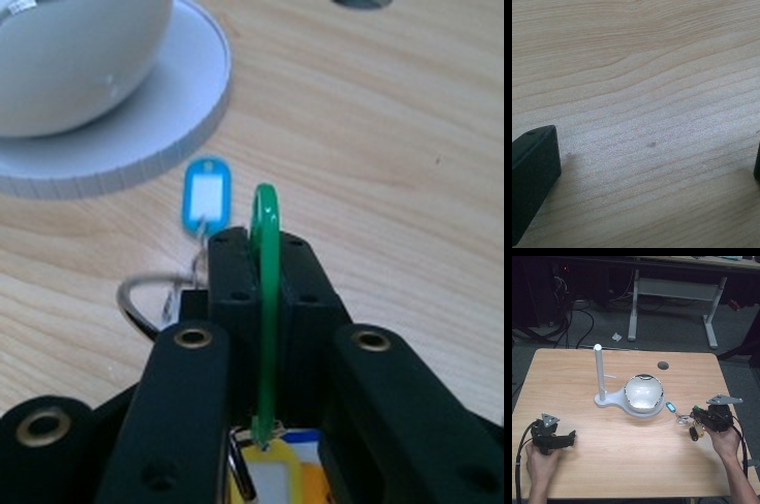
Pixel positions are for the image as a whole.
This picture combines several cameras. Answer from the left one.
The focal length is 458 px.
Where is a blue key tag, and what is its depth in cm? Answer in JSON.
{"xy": [206, 198], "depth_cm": 20.4}
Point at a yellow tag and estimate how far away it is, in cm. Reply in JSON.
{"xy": [267, 473], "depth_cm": 15.7}
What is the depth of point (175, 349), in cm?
7.1
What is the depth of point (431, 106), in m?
0.253
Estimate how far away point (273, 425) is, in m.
0.090
